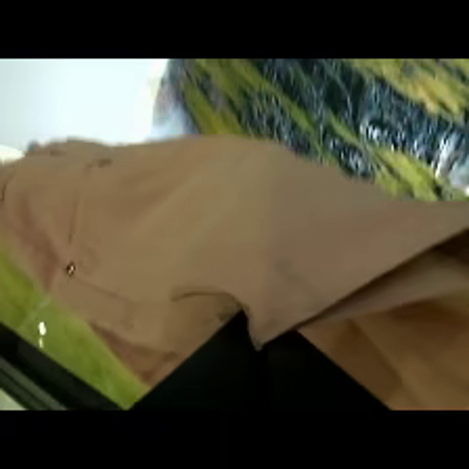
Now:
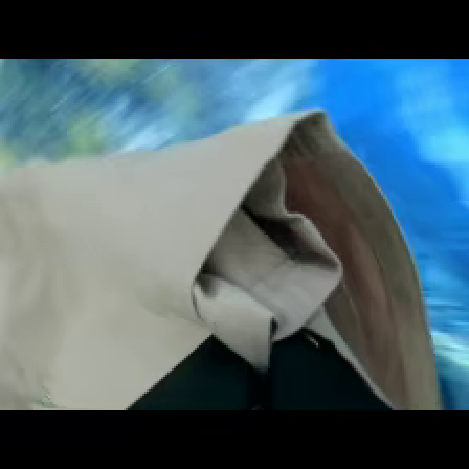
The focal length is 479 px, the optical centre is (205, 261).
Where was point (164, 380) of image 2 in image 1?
on the gripper
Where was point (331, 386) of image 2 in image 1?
on the gripper
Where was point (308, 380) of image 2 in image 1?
on the gripper
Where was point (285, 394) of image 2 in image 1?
on the gripper
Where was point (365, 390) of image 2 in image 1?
on the gripper
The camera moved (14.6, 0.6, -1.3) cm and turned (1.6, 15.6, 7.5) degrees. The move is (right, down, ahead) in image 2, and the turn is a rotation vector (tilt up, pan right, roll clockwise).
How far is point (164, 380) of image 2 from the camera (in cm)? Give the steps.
Match in image 1: it moves with the camera, so can't triangulate
Depth by eye: about 11.2 cm
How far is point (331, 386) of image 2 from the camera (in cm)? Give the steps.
Match in image 1: it moves with the camera, so can't triangulate
Depth by eye: about 10.7 cm
